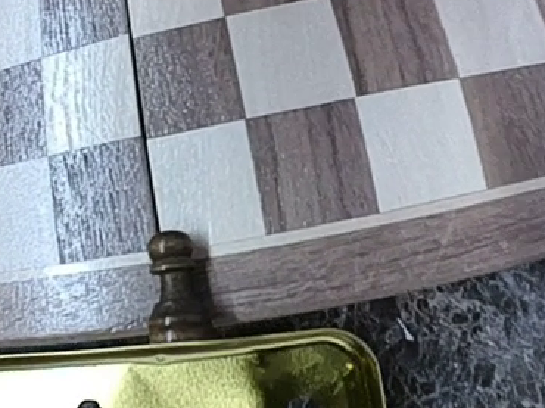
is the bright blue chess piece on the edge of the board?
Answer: it's dark brown, not blue
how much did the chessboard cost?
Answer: can't tell from the photo
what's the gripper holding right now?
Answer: it doesn't seem to be holding anything that i can see.
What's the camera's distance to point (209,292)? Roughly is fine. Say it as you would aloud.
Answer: thirteen centimetres
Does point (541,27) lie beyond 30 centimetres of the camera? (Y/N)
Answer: N
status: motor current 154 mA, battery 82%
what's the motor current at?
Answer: the motor current is 154 mA.
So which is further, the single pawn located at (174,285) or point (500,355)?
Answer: point (500,355)
